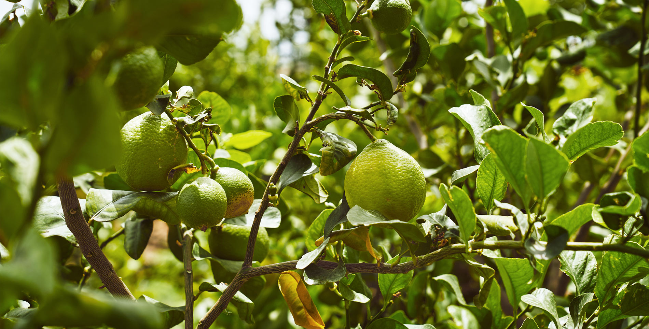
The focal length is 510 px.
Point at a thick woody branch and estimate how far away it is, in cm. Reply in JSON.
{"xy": [88, 240], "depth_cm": 39.9}
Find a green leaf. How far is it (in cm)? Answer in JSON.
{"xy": [129, 202], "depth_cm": 42.9}
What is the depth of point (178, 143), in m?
0.446
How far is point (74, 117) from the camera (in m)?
0.252
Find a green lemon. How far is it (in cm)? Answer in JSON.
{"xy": [385, 182], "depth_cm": 41.1}
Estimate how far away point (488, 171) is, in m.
0.424
